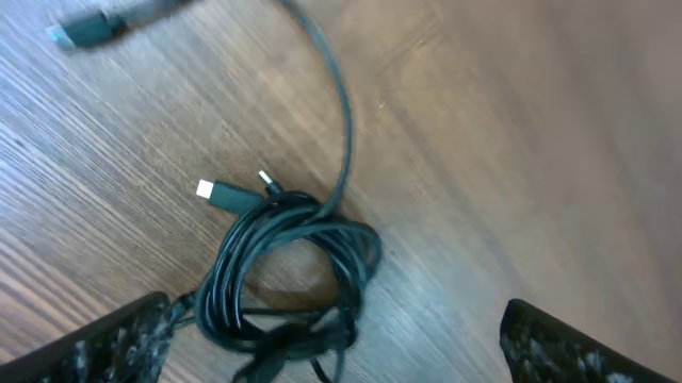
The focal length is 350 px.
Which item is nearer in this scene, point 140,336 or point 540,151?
point 140,336

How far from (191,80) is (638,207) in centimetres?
30.5

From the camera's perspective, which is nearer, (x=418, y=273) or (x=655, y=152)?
(x=418, y=273)

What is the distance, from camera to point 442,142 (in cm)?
19.5

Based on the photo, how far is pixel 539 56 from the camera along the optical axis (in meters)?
0.199

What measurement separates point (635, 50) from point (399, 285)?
21.0 centimetres

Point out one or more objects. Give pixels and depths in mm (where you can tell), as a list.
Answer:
- white-tipped plug (209, 192): 168 mm
- cables (288, 265)

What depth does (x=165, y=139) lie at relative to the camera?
0.520 feet

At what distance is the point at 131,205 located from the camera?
0.161 meters

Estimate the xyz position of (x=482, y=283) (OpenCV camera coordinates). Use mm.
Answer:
(92, 60, 227)

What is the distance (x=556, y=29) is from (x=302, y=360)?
237 mm

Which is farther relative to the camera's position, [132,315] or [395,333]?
[395,333]

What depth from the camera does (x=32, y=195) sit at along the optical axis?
0.150 m

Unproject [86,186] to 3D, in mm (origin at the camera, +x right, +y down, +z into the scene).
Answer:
(-115, -3, 155)

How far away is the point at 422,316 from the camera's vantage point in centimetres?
22.0

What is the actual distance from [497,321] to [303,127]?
0.616 ft

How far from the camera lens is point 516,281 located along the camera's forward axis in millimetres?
234

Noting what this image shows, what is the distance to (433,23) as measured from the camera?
0.585ft
